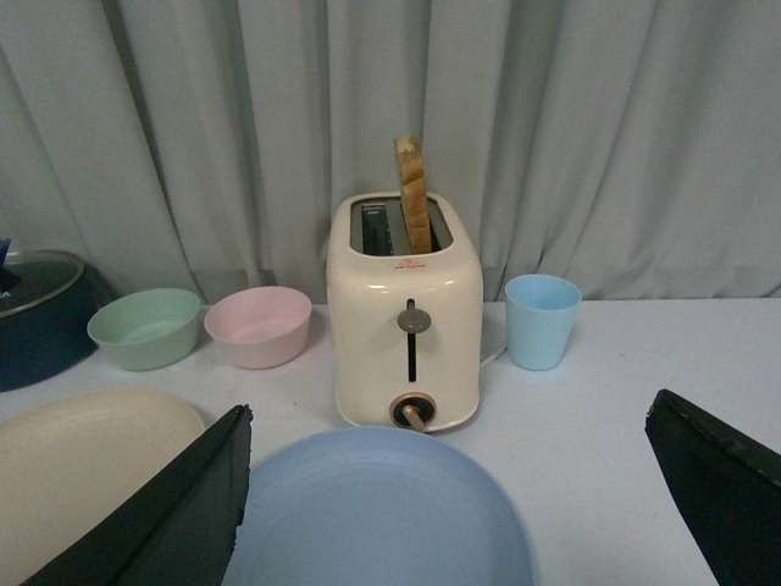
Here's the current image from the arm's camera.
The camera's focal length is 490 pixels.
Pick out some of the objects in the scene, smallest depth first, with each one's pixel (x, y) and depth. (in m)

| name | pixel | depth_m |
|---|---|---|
| cream toaster | [406, 326] | 0.348 |
| blue plate | [359, 506] | 0.369 |
| bread slice | [409, 158] | 0.406 |
| beige plate | [66, 465] | 0.412 |
| blue cup | [541, 310] | 0.467 |
| dark blue pot | [48, 303] | 0.495 |
| gray curtain | [631, 149] | 0.512 |
| green bowl | [150, 329] | 0.582 |
| pink bowl | [258, 327] | 0.584 |

